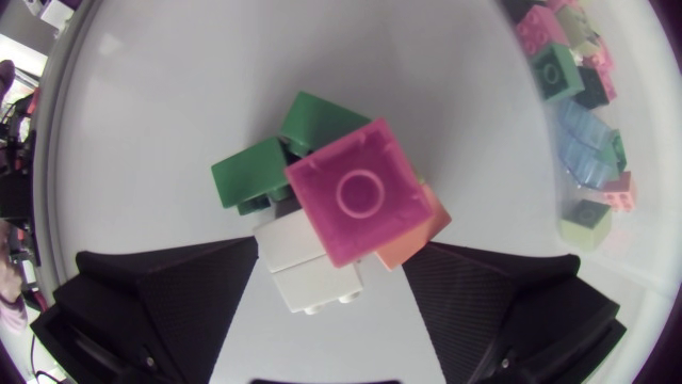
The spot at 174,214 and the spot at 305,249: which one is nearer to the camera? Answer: the spot at 305,249
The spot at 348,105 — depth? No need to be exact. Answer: 12 cm
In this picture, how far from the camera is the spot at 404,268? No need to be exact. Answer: 10 cm
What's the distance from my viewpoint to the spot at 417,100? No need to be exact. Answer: 12 cm
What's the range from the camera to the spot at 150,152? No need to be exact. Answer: 13 cm
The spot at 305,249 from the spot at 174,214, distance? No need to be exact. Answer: 9 cm
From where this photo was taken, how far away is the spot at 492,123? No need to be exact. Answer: 12 cm
